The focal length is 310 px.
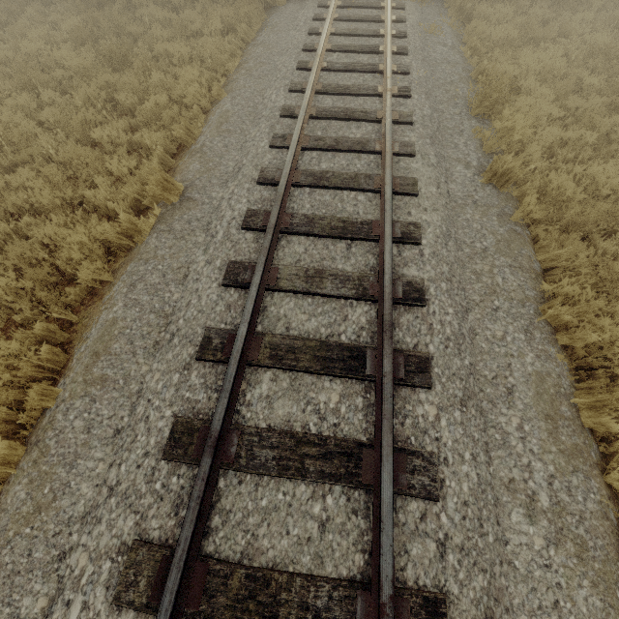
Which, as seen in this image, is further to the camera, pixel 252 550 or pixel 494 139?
pixel 494 139

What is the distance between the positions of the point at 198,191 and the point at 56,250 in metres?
2.61

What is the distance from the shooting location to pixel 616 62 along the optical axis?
7.37 m

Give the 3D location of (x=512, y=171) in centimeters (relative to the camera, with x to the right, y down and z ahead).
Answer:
(319, -217, 487)

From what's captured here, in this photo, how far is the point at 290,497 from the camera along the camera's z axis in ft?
8.88

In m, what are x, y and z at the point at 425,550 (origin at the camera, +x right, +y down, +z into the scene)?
(0.94, 1.95, 2.50)

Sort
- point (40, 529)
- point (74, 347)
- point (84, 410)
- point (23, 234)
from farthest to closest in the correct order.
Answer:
point (23, 234)
point (74, 347)
point (84, 410)
point (40, 529)

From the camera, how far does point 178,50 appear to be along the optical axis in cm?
817

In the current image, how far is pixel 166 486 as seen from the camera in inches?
109

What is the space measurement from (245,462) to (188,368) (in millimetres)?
1171

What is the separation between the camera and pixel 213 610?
230 cm

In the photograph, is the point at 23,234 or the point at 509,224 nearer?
the point at 509,224

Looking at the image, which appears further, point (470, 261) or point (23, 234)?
point (23, 234)

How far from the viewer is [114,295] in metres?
4.14

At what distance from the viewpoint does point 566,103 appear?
264 inches

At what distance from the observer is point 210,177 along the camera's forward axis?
5258 millimetres

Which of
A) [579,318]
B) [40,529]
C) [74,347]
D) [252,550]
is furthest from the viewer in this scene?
[74,347]

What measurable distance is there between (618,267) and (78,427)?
664 centimetres

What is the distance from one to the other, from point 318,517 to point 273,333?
182 centimetres

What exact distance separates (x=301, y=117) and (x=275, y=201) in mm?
2225

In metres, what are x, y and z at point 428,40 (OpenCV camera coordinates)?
(3.10, -7.00, 8.04)

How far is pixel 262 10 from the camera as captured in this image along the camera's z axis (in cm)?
984

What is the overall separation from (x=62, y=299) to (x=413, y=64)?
840 cm
